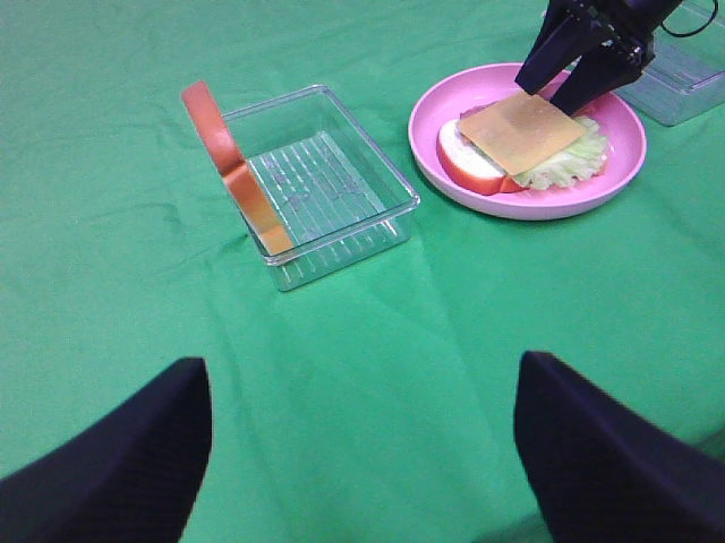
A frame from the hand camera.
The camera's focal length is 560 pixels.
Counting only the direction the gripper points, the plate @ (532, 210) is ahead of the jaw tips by 338 mm.
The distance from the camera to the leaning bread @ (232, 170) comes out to 382 mm.
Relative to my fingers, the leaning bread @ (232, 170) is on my left.
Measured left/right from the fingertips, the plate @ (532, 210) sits 147 mm to the right.
